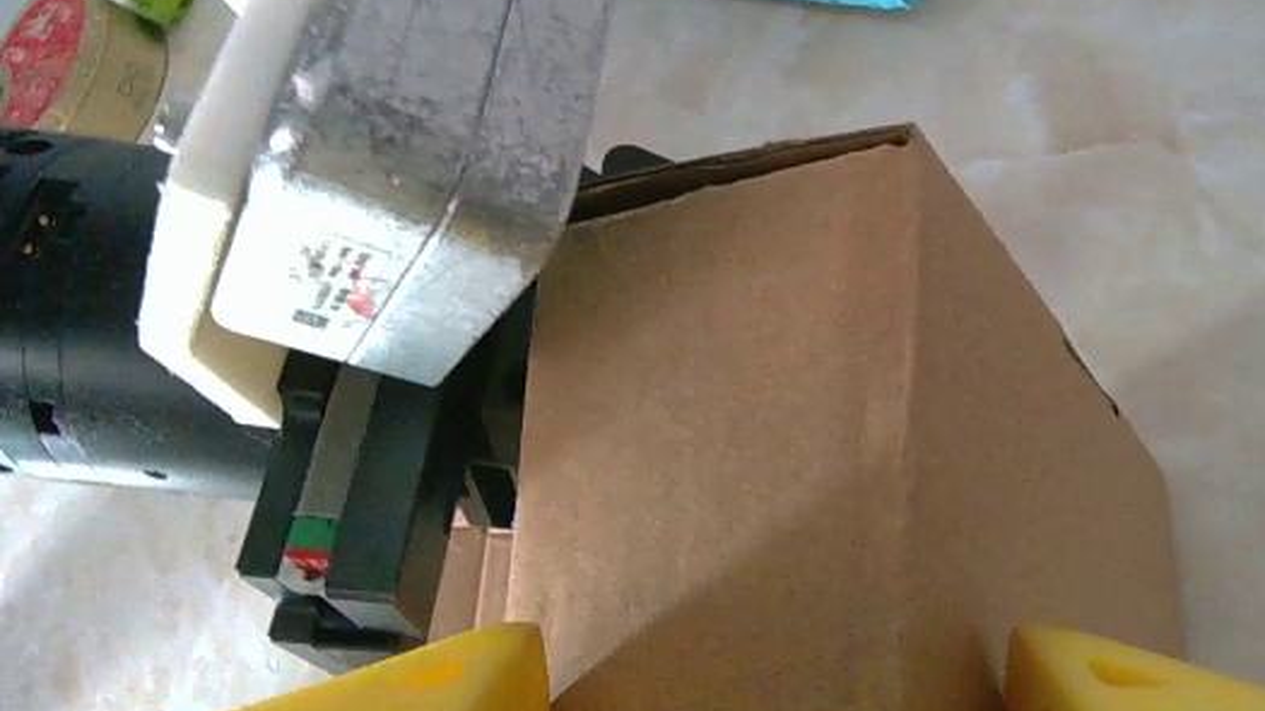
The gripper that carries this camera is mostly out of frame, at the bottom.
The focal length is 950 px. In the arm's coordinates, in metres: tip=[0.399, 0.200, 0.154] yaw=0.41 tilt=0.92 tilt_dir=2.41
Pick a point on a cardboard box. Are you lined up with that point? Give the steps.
Cardboard box: at (827, 454)
Going straight down, the gripper lands at: (777, 676)
Offset right in the image ≈ 0.010 m
Offset up in the image ≈ 0.020 m
Image right, in the arm's axes = (cos(yaw), sin(yaw)) = (cos(0.41), sin(0.41)) = (0.917, 0.399)
Image up, in the arm's axes = (-sin(yaw), cos(yaw)) = (-0.399, 0.917)
Move = offset right × image right + offset up × image up = 0.010 × (0.917, 0.399) + 0.020 × (-0.399, 0.917) = (0.001, 0.022) m
New position = tip + move = (0.399, 0.200) + (0.001, 0.022) = (0.400, 0.222) m
Distance to move = √(0.001² + 0.022²) = 0.022 m
Lined up (within 0.02 m)? 0.022 ≥ 0.02, so no
